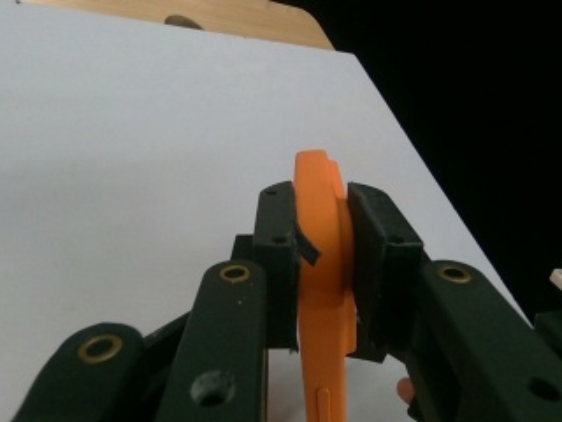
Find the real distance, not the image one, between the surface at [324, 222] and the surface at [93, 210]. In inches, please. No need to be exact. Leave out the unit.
7
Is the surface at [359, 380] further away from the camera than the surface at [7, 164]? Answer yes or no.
yes
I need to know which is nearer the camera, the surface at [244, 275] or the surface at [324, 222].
surface at [244, 275]
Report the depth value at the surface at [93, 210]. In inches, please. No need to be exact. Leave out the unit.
9
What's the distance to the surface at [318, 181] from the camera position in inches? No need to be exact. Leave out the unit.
4
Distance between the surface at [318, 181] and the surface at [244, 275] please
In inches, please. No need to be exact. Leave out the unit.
2
